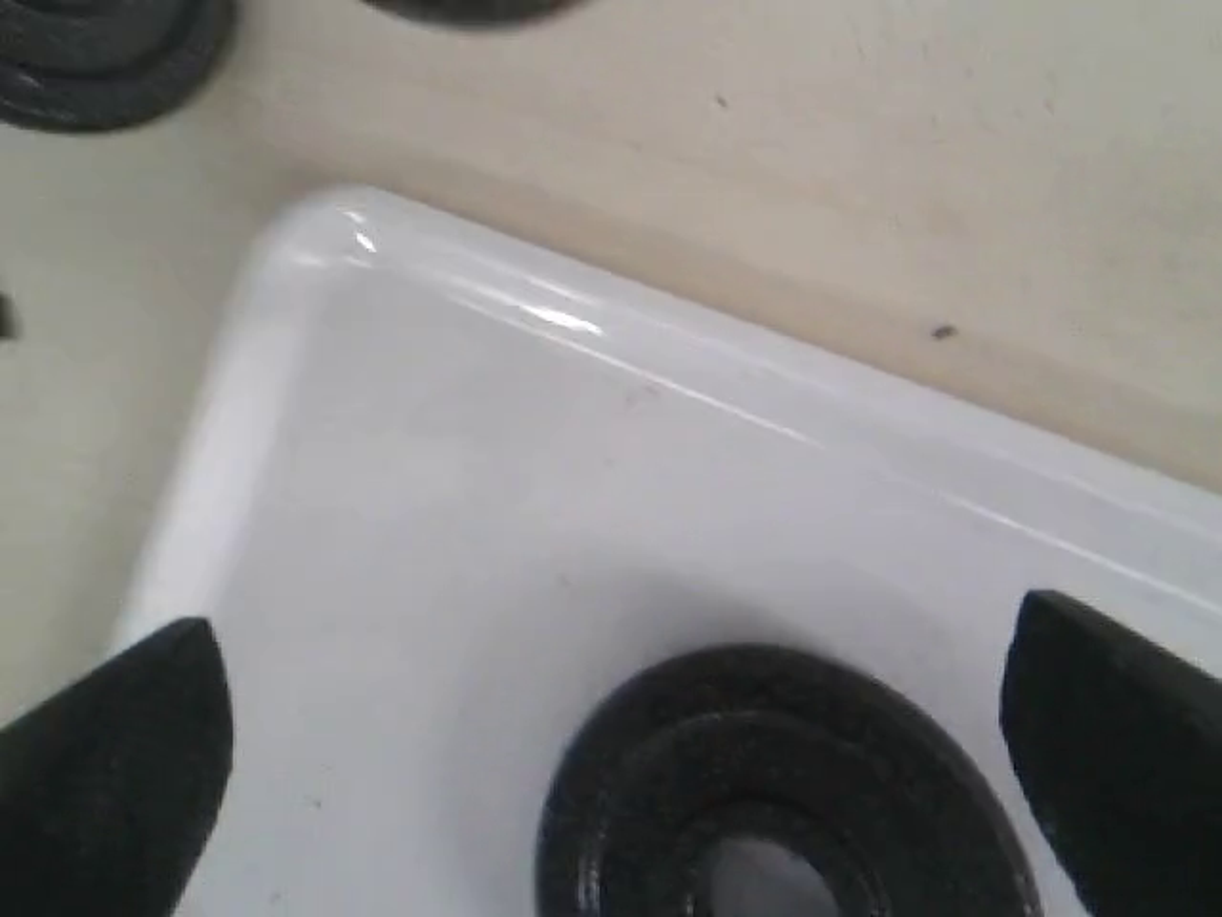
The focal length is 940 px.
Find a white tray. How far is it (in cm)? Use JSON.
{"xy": [442, 497], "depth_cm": 21.6}
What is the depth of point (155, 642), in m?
0.11
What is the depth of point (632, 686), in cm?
18.4
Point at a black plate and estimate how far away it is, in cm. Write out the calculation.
Location: (783, 812)
Edges: (556, 781), (982, 781)
Span in the image = 982 - 556 = 426 px
Real span ≈ 7.8 cm
Distance from the camera = focal length × real span / span in the image = 940 × 7.8 / 426 = 17.2 cm
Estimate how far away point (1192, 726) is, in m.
0.08
